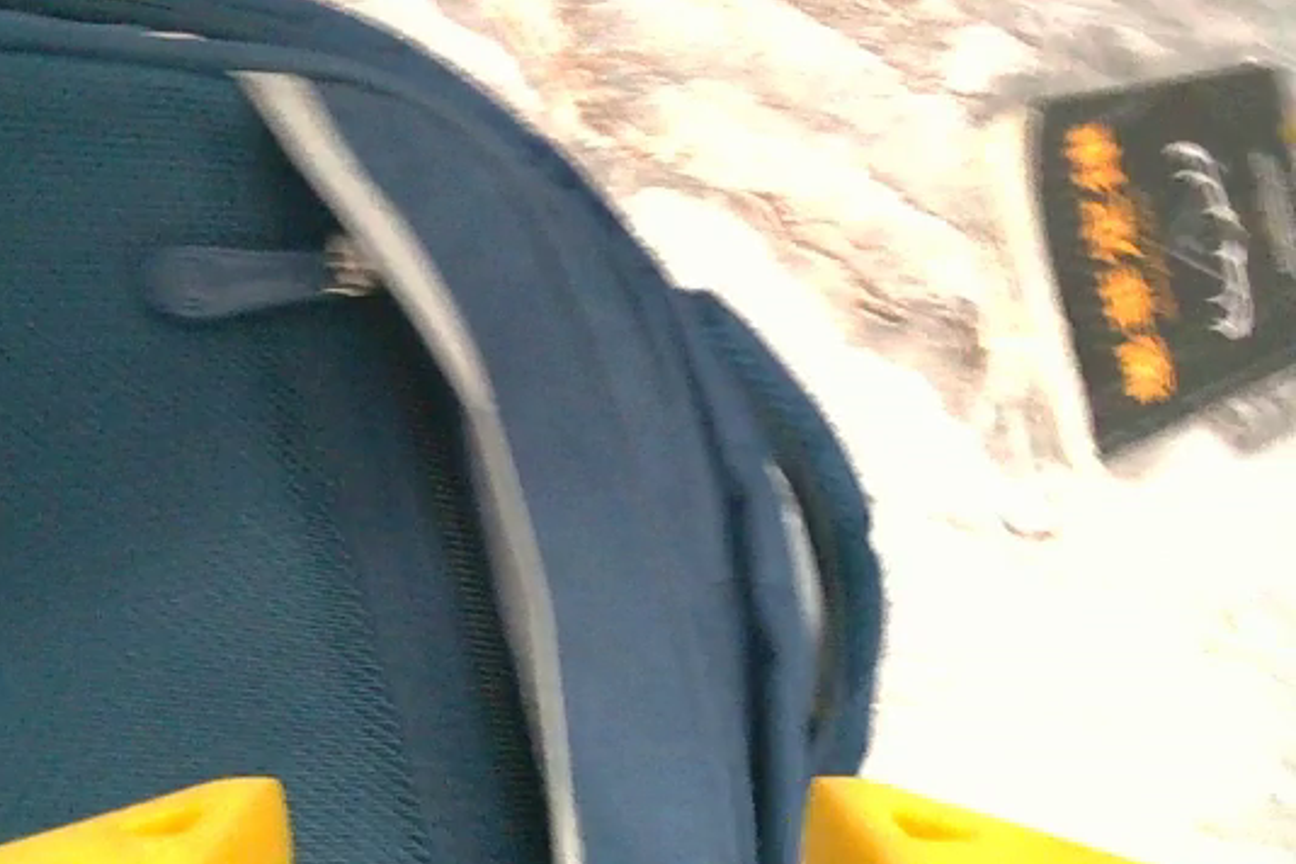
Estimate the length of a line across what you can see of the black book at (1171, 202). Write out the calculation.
Physical size: about 15.4 cm
Edges: (1152, 82), (1206, 408)
Size in pixels = sqrt((1206 - 1152)^2 + (408 - 82)^2) = 330 px
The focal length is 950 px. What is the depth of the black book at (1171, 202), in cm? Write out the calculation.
Depth = focal length * physical size / size in pixels = 950 * 15.4 / 330 = 44.3 cm
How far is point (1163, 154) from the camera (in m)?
0.433
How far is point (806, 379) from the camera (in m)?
0.341
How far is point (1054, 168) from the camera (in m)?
0.402
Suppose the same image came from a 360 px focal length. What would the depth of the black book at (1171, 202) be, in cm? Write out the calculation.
Depth = focal length * physical size / size in pixels = 360 * 15.4 / 330 = 16.8 cm
